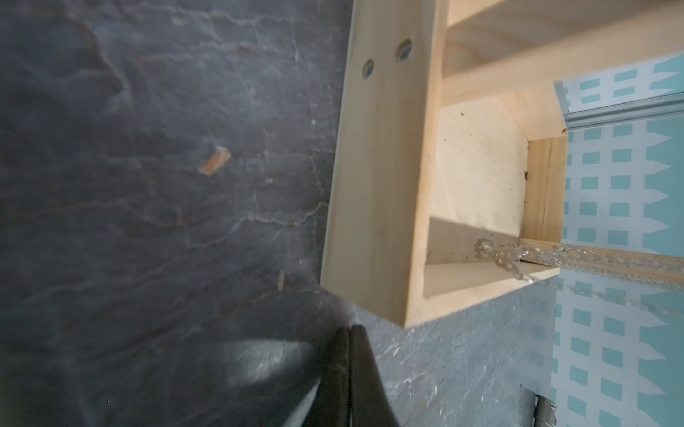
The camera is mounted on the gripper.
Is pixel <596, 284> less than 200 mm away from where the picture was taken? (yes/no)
no

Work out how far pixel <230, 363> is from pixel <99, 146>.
60 mm

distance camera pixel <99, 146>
50 mm

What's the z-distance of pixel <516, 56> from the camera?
62 mm

